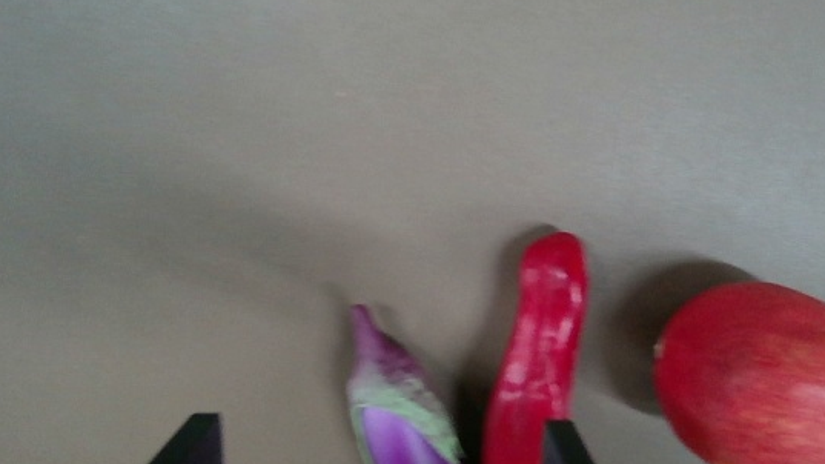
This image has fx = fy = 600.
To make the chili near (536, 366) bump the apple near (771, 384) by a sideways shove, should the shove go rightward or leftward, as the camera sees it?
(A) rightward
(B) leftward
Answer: A
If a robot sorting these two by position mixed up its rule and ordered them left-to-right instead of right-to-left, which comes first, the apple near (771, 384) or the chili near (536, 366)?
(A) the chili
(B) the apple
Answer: A
